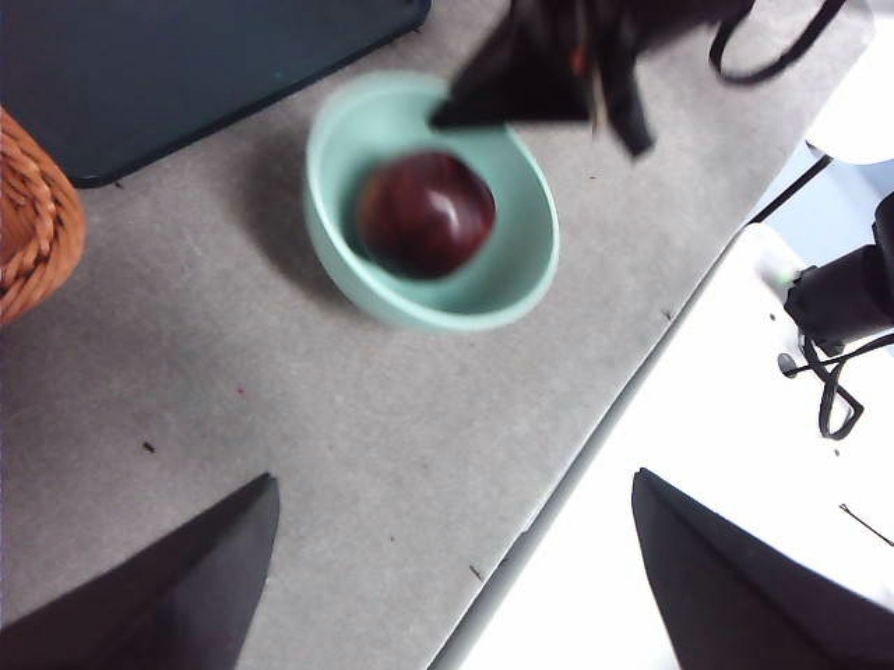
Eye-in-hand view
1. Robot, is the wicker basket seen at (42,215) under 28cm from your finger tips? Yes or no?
Yes.
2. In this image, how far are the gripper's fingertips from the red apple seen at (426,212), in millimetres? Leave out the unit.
186
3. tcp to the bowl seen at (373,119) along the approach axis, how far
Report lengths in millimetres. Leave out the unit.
226
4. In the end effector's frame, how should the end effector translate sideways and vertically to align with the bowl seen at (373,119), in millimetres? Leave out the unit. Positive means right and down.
(-42, -61)
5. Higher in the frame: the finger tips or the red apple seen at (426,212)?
The red apple seen at (426,212).
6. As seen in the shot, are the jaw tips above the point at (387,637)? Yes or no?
Yes.
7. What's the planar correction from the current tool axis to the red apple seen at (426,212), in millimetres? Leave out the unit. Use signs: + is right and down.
(-15, -23)
